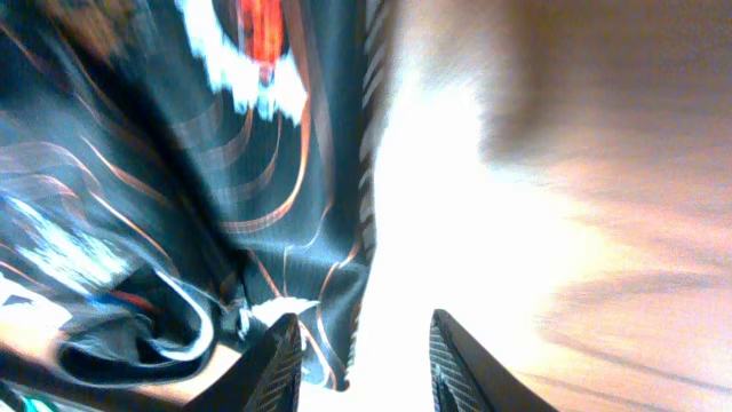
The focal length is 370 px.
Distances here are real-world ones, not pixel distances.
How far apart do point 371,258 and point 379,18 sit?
82 millimetres

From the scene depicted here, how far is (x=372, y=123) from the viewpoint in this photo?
109 mm

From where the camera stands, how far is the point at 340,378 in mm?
196

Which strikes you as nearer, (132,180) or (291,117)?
(291,117)

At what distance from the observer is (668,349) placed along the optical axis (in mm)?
129

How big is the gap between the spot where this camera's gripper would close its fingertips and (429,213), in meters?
0.048

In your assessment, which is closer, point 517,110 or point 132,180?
point 517,110

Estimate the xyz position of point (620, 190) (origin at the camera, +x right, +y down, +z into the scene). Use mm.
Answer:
(71, -4, 102)

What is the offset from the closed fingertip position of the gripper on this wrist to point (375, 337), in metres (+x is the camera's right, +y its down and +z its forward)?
(0.006, 0.025, 0.074)

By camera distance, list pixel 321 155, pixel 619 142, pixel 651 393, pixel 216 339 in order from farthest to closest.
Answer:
pixel 216 339, pixel 651 393, pixel 321 155, pixel 619 142

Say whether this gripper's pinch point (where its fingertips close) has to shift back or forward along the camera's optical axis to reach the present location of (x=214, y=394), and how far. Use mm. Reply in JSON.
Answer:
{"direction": "back", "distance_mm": 38}

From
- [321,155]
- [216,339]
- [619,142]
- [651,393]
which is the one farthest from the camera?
[216,339]

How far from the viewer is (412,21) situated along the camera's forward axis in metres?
0.091

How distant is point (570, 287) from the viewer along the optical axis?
0.125 metres

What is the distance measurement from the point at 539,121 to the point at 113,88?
5.11 inches

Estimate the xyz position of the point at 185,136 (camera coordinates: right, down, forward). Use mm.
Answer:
(-59, -23, 124)

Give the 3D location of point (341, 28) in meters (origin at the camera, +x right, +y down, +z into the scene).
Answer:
(-0.005, -0.045, 0.094)

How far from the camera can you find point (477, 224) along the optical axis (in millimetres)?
120

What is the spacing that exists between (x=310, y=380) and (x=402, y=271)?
0.102 meters

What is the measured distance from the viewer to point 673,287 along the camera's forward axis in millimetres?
115

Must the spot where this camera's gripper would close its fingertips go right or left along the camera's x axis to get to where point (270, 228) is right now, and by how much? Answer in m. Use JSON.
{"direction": "left", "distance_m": 0.034}

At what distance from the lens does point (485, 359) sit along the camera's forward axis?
0.067m

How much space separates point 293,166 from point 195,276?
7.0cm

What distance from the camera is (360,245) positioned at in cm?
13.7

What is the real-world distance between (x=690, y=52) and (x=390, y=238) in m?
0.093

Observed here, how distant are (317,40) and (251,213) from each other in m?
0.067
